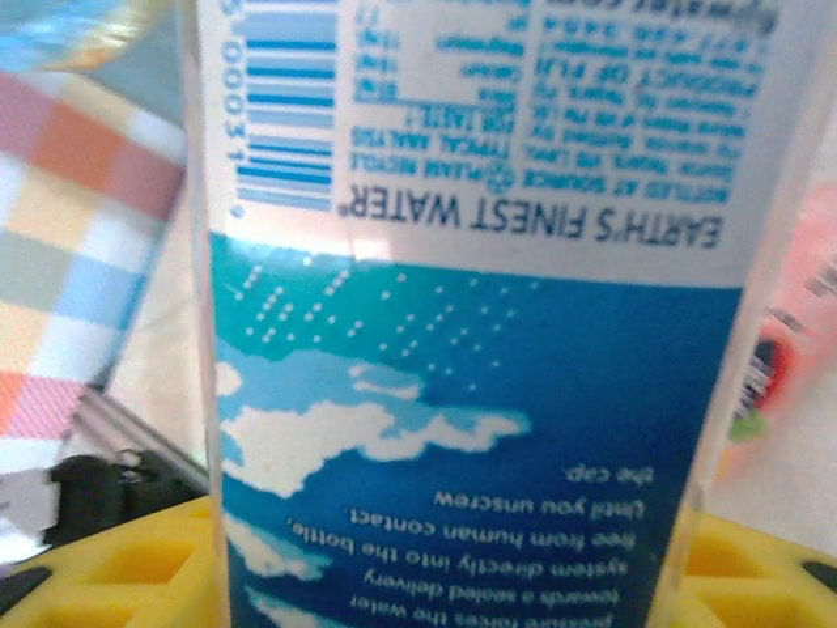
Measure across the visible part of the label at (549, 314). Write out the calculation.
Actual size: about 5.0 cm
Edge pixels: (216, 314), (734, 314)
Size in pixels = 734 - 216 = 518 px
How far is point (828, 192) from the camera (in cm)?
29.3
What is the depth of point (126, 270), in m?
0.753
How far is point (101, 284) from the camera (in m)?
0.732
